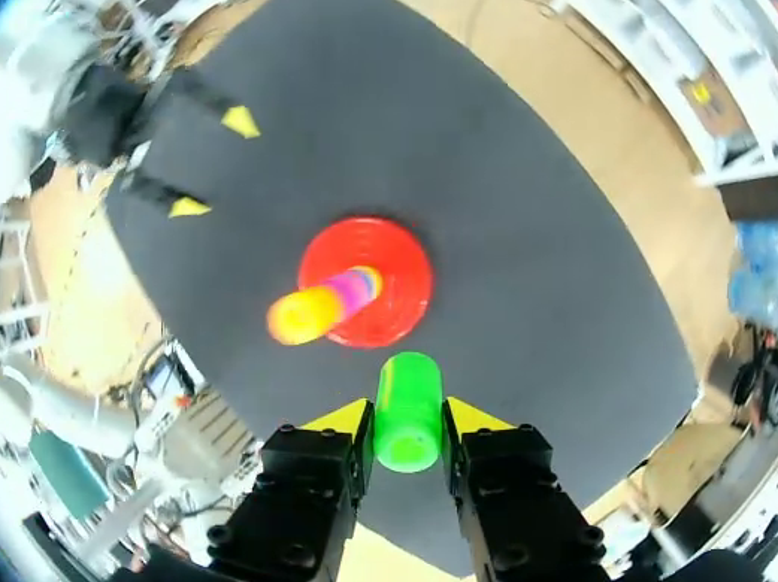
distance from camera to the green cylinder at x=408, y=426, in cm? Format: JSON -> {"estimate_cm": 9.8}
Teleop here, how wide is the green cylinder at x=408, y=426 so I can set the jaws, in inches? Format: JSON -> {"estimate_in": 0.9}
